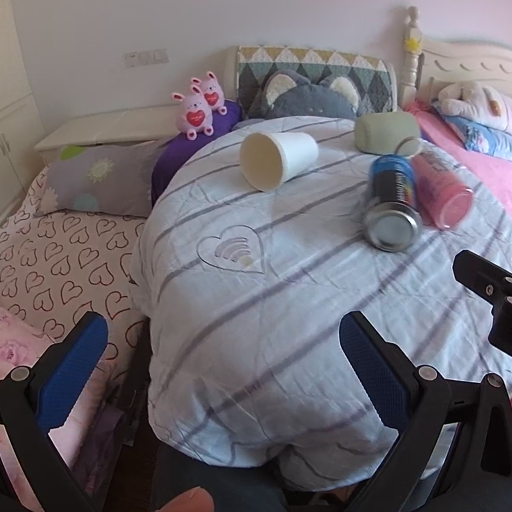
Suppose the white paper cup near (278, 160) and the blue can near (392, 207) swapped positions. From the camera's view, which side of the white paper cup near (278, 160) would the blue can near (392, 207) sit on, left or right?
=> left
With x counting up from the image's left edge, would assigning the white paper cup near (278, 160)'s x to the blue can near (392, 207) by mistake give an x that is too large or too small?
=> too small
